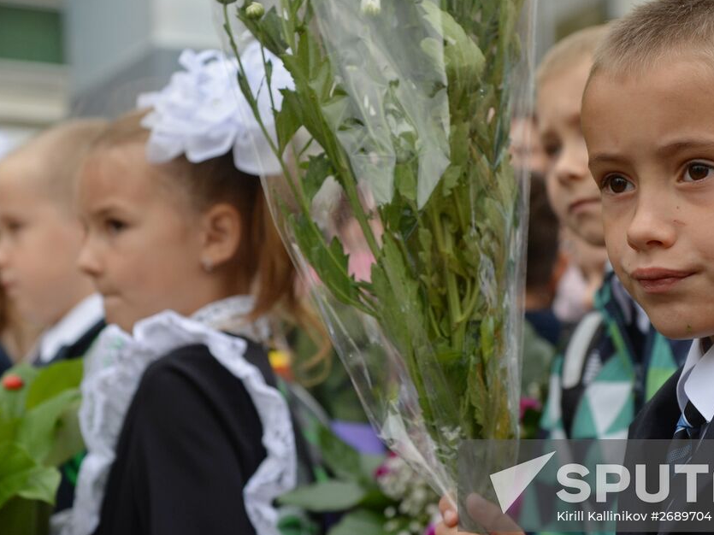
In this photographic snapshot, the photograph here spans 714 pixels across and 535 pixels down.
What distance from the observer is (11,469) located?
7.58ft

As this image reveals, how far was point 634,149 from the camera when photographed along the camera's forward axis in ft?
5.02

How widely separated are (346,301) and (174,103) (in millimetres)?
1065

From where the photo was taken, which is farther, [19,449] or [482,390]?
[19,449]

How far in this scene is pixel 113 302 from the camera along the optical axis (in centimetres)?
269

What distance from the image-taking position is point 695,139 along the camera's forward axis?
4.87 ft

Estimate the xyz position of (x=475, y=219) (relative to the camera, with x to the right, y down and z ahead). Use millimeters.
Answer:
(154, -63, 1696)

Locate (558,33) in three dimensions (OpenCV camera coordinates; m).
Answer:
(2.61, -3.02, 16.73)

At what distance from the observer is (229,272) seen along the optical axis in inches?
109

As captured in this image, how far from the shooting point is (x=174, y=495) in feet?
7.54

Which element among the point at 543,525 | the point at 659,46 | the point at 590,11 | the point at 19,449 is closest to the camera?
the point at 659,46

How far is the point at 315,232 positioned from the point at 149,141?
1014mm

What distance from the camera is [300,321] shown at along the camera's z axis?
2855 mm

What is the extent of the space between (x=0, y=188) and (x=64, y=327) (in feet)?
1.53

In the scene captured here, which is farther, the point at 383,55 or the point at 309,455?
the point at 309,455

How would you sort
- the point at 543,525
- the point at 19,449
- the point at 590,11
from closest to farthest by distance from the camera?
the point at 19,449 < the point at 543,525 < the point at 590,11

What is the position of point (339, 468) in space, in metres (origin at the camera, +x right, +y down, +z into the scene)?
(-0.04, 0.41, 2.70)

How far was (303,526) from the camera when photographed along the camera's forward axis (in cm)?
265

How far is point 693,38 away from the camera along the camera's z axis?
5.08ft

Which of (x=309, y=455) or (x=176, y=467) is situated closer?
(x=176, y=467)

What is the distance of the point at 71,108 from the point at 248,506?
3.42 m

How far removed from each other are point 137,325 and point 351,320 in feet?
2.76

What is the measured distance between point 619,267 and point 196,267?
1322 mm
